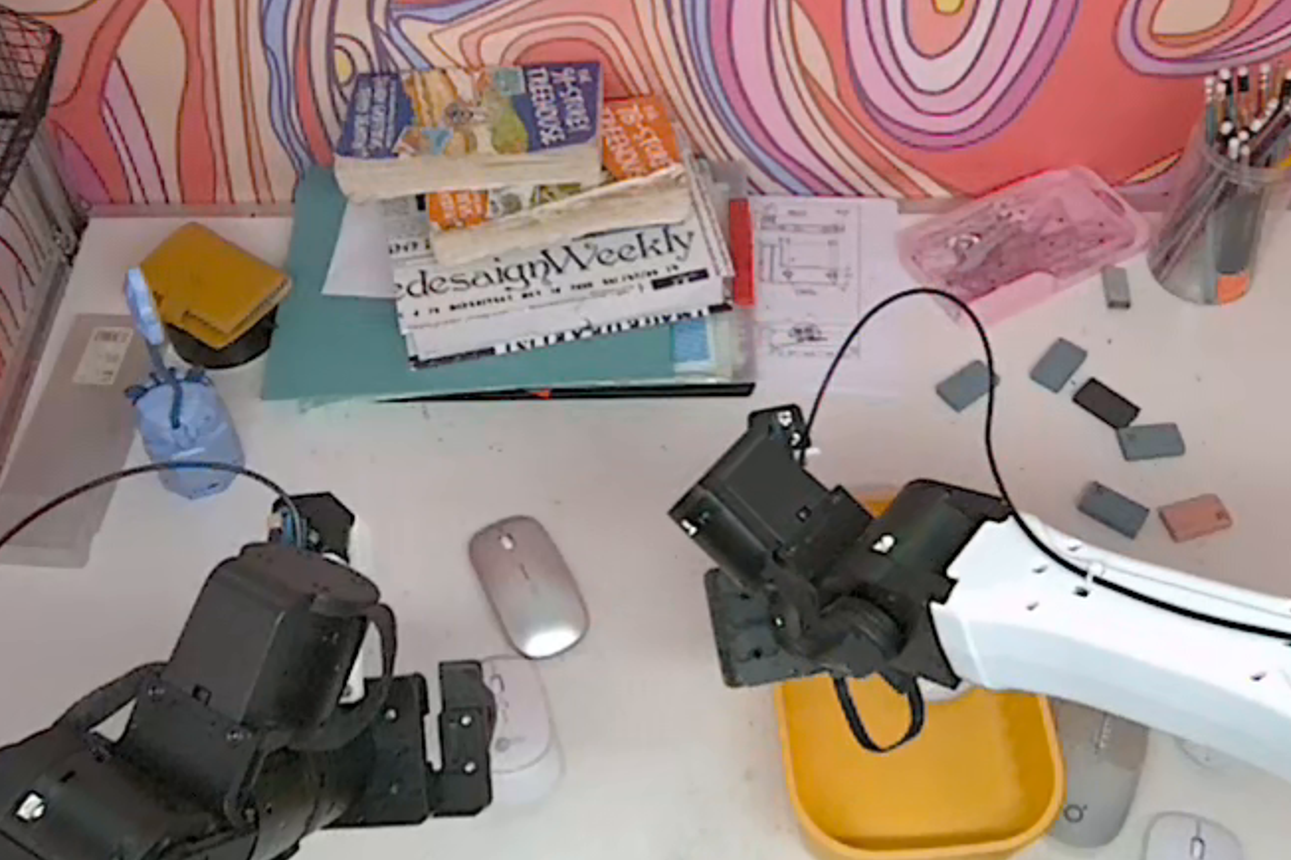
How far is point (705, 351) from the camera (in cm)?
110.1
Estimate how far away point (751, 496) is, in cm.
67.9
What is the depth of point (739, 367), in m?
1.107
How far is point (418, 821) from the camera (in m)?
0.635
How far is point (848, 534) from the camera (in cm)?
68.7
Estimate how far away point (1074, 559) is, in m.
0.586
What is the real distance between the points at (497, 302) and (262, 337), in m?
0.187
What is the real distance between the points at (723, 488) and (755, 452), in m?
0.026
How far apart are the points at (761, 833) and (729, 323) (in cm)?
39.3
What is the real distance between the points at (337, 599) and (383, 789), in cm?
13.4
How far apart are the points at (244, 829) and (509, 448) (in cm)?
56.3
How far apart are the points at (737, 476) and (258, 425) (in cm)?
52.9
